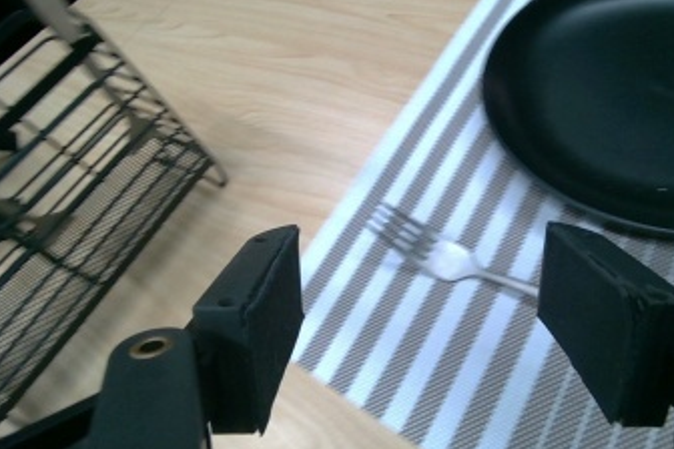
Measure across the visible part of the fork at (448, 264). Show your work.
Real size ≈ 2.1 cm
Edge pixels: (442, 277), (459, 245)
Size in the image = √((459 − 442)² + (277 − 245)²) = 36 px
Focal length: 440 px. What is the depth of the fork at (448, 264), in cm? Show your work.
Distance from the camera = focal length × real size / size in the image = 440 × 2.1 / 36 = 25.7 cm
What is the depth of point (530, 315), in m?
0.220
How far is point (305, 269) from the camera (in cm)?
26.5
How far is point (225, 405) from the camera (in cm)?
7.1
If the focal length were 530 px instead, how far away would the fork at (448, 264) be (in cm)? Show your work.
Distance from the camera = focal length × real size / size in the image = 530 × 2.1 / 36 = 30.9 cm
